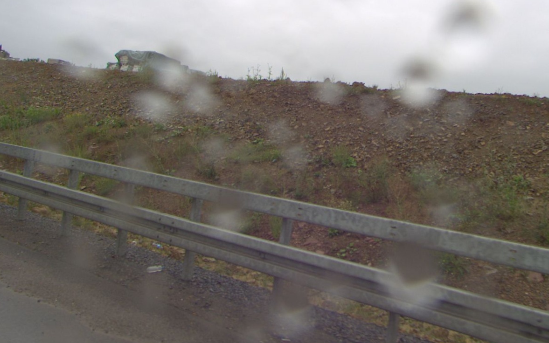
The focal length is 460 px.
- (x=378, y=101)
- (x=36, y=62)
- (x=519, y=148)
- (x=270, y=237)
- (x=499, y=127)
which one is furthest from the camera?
(x=36, y=62)

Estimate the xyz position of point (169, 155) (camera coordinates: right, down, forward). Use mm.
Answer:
(-3065, -466, 13969)

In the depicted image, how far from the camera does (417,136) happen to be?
40.1 feet

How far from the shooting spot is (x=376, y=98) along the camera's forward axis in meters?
14.8

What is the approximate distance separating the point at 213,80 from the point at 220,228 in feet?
33.3

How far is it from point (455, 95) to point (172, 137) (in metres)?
9.23

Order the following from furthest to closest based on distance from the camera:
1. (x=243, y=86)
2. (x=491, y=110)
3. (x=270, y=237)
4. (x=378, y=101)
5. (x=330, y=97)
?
(x=243, y=86), (x=330, y=97), (x=378, y=101), (x=491, y=110), (x=270, y=237)

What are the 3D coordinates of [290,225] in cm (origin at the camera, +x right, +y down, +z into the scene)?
(17, 55, 485)

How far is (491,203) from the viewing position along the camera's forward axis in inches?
348

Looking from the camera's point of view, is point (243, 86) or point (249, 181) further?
point (243, 86)

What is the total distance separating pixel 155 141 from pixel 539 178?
11.1 metres

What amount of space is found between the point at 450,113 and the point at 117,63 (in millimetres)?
23253

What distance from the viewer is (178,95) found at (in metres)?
18.9

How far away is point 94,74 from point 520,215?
73.7 ft

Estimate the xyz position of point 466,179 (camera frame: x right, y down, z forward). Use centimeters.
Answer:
(444, 18, 1026)

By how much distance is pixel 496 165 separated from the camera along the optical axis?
850 centimetres

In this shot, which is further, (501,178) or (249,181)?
(249,181)

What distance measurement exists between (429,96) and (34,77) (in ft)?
72.3

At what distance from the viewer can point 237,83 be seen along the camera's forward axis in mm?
18939

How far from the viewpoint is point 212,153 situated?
12.4 m

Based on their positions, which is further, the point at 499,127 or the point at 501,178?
the point at 499,127

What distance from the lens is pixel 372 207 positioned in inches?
382

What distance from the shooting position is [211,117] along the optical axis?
54.3 feet
